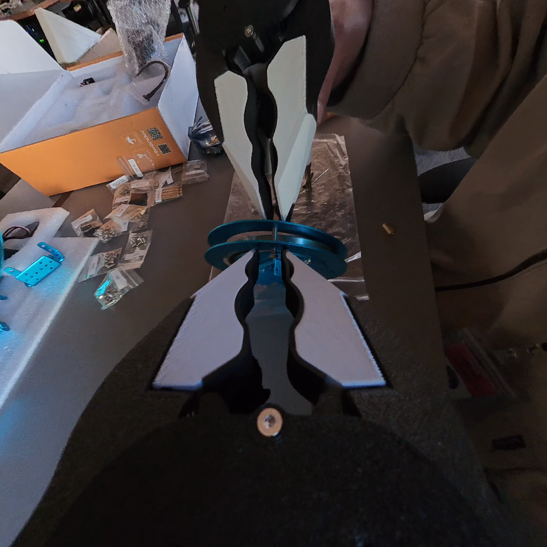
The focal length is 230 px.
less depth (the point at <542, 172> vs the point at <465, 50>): the point at <542, 172>
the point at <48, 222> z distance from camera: 14.1 in
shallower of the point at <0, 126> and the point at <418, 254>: the point at <418, 254>
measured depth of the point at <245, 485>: 1.7 in
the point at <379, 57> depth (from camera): 8.3 in
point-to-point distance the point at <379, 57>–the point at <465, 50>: 3.3 in
